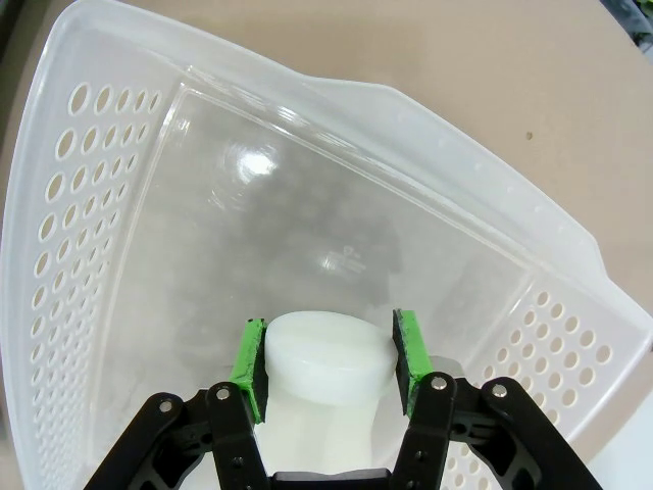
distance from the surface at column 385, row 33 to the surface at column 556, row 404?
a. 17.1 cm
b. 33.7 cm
a.
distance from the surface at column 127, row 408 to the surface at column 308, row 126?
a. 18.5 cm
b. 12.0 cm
a.
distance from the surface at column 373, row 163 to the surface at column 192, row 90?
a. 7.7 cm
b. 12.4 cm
a.
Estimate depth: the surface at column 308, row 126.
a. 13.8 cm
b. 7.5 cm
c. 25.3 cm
a.
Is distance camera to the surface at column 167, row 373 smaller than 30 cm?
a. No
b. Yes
b.
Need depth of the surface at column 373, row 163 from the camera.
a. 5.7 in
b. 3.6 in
a.
